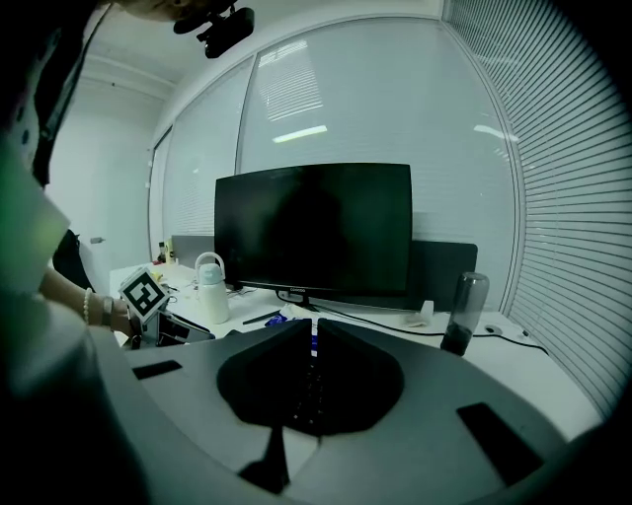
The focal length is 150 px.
1. Let me check the distance from the surface at (285, 131) to the surface at (303, 173). I need it in centimeters. Answer in JSON.
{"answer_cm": 39.7}
2. Let me check the distance from the surface at (187, 251) to the surface at (367, 243). I need it in centimeters. Answer in JSON.
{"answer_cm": 119.2}
3. Let me check the distance from the surface at (225, 213) to the surface at (212, 243). I need it in centimeters. Answer in JSON.
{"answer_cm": 41.1}
4. Which would the camera see as farther away: the surface at (187, 251) or the surface at (303, 173)? Answer in JSON.
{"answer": "surface at (187, 251)"}
5. Would you say the surface at (285, 131) lies more than 100 cm from where the camera is? Answer in JSON.
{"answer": false}
6. Given the surface at (240, 155) and the surface at (367, 243), return the one closer to the camera. Answer in JSON.
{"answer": "surface at (367, 243)"}
